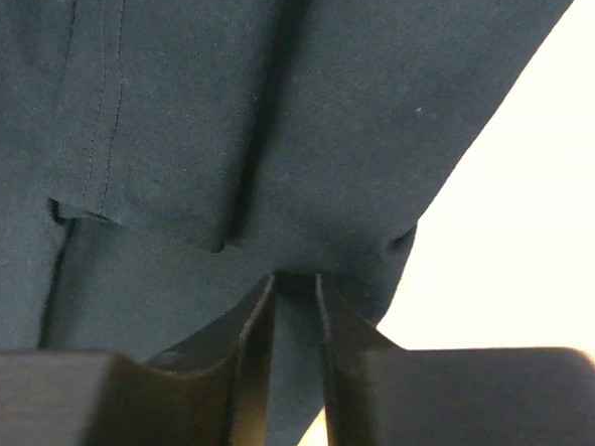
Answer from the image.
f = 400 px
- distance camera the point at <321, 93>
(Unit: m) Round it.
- 0.12 m
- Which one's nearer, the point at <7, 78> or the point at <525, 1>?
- the point at <525, 1>
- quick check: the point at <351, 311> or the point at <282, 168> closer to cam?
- the point at <351, 311>
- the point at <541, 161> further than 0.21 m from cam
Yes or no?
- no
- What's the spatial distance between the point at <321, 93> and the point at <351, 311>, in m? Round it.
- 0.07 m
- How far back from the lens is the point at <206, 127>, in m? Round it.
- 0.12 m
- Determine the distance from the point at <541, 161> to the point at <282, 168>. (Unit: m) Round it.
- 0.09 m
